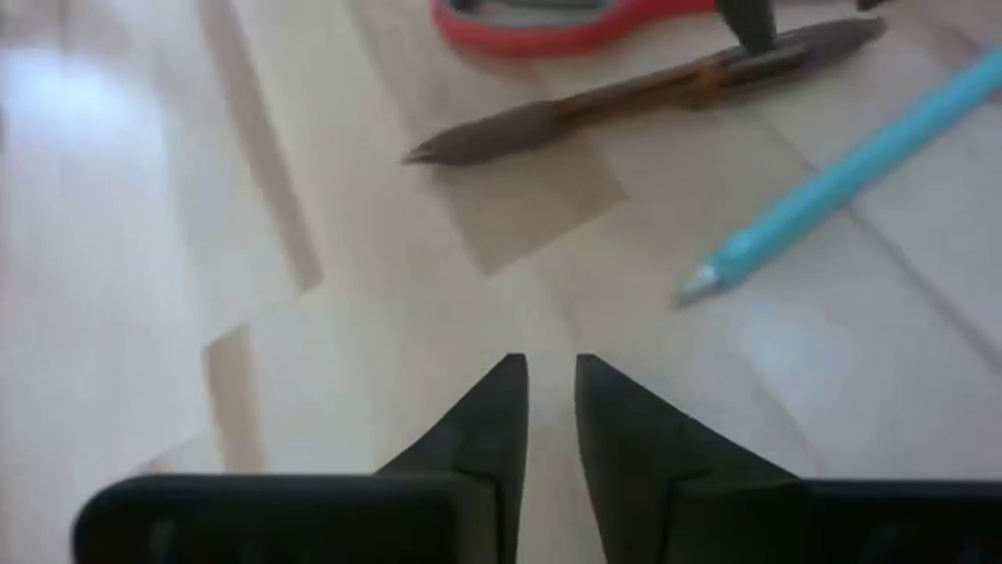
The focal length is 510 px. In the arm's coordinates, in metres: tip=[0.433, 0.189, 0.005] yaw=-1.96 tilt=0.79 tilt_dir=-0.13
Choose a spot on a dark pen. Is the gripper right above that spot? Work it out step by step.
Dark pen: pixel (642, 101)
Spot straight below the gripper: (563, 388)
Offset right in the image ~ 0.028 m
Offset up in the image ~ 0.085 m
Image right, in the arm's axes = (cos(yaw), sin(yaw)) = (cos(-1.96), sin(-1.96)) = (-0.379, -0.925)
Image up, in the arm's axes = (-sin(yaw), cos(yaw)) = (0.925, -0.379)
Move = offset right * image right + offset up * image up = 0.028 * (-0.379, -0.925) + 0.085 * (0.925, -0.379) = (0.068, -0.058) m
Target = tip + move = (0.433, 0.189) + (0.068, -0.058) = (0.501, 0.131) m
Distance to move = sqrt(0.068**2 + (-0.058)**2) = 0.089 m
Lined up (within 0.02 m)? 0.089 >= 0.02, so no
